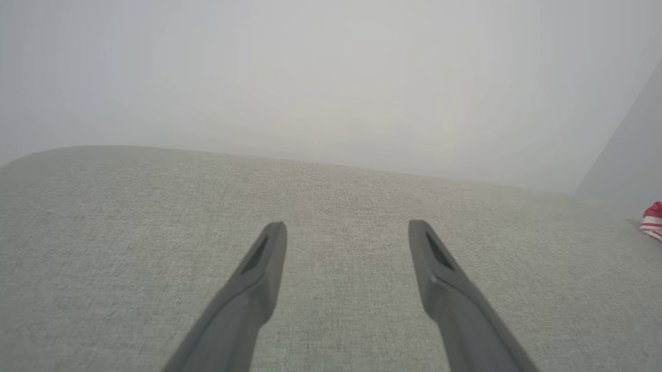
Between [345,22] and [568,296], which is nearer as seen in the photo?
[568,296]

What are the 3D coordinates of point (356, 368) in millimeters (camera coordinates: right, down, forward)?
(14, 101, 171)

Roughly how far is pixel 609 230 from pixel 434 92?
346mm

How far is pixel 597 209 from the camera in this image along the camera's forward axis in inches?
12.92

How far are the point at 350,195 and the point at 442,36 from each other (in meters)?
0.357

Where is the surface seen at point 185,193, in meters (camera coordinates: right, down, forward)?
(-0.133, 0.007, 0.291)

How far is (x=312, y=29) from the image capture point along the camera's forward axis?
48.4 centimetres

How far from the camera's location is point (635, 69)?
0.516m

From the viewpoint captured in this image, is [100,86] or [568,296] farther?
[100,86]

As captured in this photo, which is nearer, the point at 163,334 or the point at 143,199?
the point at 163,334

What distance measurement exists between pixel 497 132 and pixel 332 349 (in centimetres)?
56.1

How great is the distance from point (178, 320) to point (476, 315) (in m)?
0.177

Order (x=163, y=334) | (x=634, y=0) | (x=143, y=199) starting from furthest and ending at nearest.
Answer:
(x=634, y=0), (x=143, y=199), (x=163, y=334)

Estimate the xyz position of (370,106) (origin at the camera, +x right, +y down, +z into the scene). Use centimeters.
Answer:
(7.2, -14.5, 55.5)

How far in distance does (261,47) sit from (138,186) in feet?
1.011

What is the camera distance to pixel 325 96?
542mm

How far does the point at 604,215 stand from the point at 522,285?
0.631 feet

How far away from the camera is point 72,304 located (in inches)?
7.40

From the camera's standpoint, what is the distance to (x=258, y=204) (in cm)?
28.2

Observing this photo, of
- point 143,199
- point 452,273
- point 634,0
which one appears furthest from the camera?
point 634,0

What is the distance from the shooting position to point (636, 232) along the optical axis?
29.8cm

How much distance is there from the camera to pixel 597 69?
519mm

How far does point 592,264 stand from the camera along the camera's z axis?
247mm
